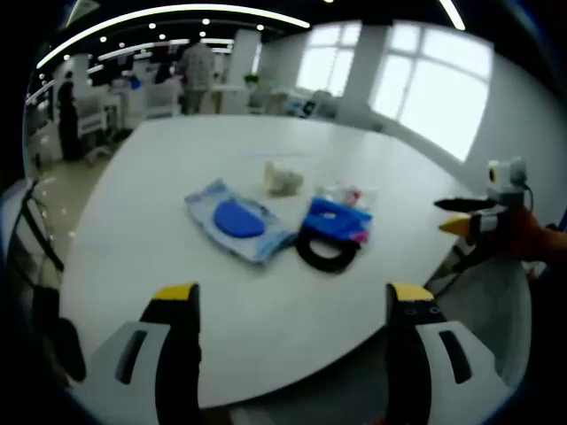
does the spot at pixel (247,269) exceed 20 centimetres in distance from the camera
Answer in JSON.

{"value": true}

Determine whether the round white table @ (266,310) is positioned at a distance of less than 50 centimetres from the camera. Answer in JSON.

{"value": true}

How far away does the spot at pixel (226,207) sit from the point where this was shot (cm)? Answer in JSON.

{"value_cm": 34.2}

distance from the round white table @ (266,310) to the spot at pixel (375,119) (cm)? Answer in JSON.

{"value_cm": 296.7}

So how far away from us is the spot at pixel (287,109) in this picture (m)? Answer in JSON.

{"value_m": 2.683}

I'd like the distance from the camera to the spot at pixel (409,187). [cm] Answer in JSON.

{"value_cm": 69.4}

